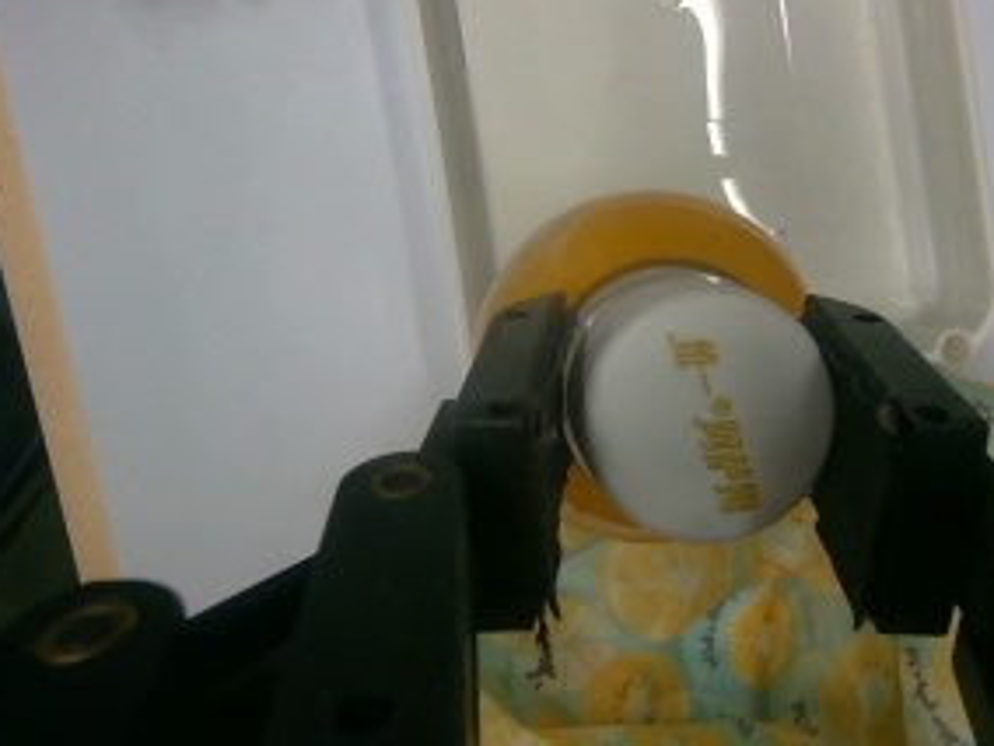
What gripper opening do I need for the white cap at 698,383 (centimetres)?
3.1 centimetres
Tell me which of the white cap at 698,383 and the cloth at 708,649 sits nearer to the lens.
the white cap
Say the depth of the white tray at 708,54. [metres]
0.309 metres
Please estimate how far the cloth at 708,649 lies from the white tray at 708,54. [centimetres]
24.4 centimetres
